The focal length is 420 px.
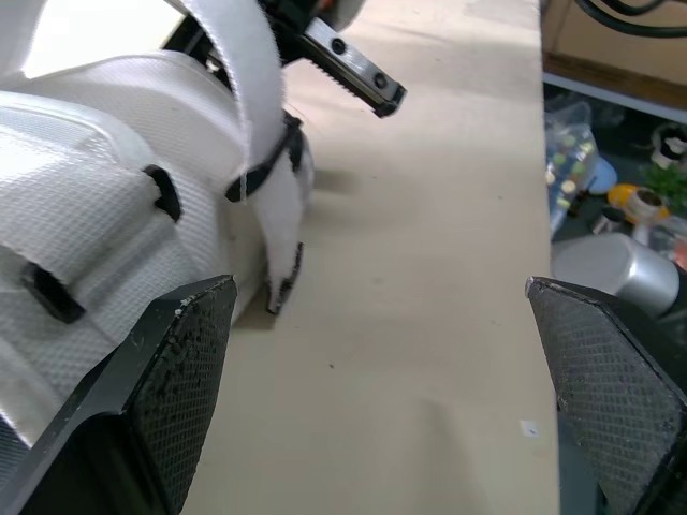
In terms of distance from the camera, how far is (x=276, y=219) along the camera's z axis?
121 mm

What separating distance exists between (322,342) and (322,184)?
0.071 metres

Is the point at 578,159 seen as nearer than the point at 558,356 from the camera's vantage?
No

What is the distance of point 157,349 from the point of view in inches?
2.54

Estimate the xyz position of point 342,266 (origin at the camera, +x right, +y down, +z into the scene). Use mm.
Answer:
(-1, 3, 147)

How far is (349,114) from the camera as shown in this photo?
0.204 meters

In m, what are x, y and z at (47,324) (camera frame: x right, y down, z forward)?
(-0.048, 0.011, 0.067)

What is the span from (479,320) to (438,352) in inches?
0.78

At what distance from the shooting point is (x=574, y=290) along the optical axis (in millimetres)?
84

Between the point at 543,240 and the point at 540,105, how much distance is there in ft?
0.341

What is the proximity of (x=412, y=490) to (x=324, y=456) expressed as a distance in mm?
24

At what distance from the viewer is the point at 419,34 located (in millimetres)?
269

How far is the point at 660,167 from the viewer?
3.477 feet

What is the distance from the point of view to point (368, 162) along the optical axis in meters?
0.184

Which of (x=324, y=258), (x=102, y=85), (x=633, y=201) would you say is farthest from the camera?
(x=633, y=201)

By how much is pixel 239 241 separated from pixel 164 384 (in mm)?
62

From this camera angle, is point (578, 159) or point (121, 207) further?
point (578, 159)

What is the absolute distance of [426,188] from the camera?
0.178 m

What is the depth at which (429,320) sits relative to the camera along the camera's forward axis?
5.42 inches

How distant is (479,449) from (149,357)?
0.301ft

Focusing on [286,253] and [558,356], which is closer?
[558,356]

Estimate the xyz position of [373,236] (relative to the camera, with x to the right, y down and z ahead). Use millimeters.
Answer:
(10, -8, 157)

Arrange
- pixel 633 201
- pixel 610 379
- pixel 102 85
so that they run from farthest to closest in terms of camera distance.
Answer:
pixel 633 201 → pixel 102 85 → pixel 610 379
